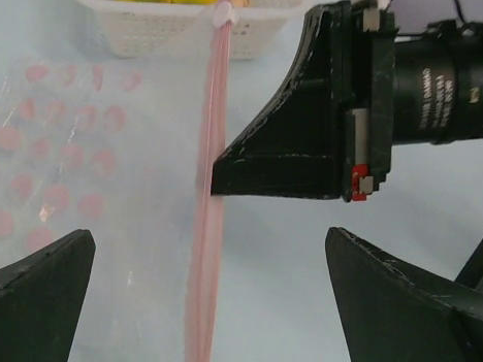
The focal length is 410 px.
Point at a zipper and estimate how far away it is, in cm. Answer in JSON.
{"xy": [207, 230], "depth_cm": 25.2}
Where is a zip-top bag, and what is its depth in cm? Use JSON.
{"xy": [44, 158], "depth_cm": 41.3}
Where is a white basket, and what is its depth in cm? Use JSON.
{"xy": [158, 34], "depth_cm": 45.9}
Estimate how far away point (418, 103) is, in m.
0.19
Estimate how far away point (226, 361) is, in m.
0.35
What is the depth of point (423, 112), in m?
0.20
